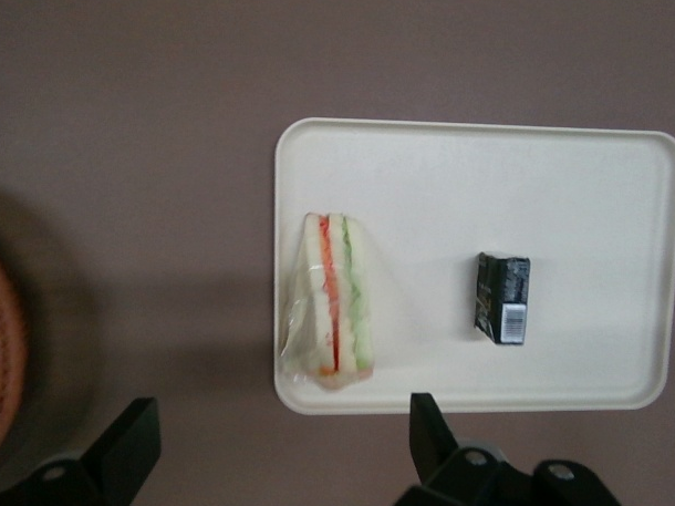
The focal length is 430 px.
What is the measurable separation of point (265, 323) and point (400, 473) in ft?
0.631

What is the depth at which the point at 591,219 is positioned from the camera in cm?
39.4

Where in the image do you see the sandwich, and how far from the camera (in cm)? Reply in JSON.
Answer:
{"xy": [333, 300], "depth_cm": 37.4}

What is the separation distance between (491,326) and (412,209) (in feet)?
0.399

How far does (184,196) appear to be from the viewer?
38.1cm

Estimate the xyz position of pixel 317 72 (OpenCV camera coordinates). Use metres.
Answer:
(-0.018, -0.159, 0.378)

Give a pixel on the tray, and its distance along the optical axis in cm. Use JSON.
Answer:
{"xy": [562, 175], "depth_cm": 39.0}

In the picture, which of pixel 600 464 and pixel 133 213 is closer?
pixel 133 213

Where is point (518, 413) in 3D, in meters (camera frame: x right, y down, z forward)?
(0.173, 0.154, 0.404)

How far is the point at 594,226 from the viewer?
15.54 inches

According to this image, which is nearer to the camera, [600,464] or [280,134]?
[280,134]

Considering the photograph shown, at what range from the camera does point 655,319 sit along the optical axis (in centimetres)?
40.4

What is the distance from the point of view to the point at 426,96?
38.3cm

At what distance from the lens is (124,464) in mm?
121

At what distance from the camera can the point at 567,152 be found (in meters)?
0.389

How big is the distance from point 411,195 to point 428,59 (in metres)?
0.122

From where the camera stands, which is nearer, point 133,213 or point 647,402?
point 133,213

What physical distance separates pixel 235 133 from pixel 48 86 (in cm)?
16.2

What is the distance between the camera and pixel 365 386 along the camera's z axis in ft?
1.300
